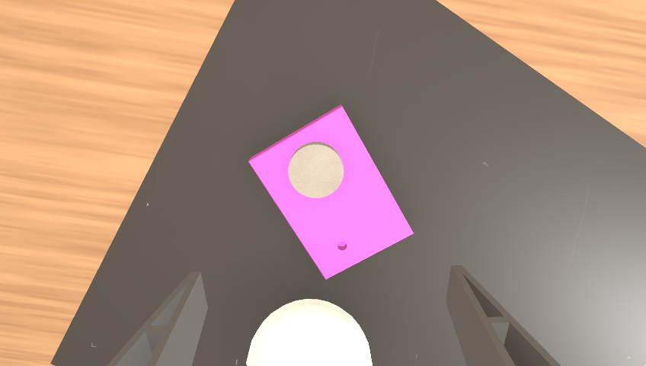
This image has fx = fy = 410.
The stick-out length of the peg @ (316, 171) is 0.7 cm.
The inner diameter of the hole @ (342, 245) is 0.5 cm.
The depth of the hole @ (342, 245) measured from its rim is 0.5 cm.
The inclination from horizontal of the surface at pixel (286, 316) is 88°.
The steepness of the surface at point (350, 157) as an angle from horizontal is 0°.
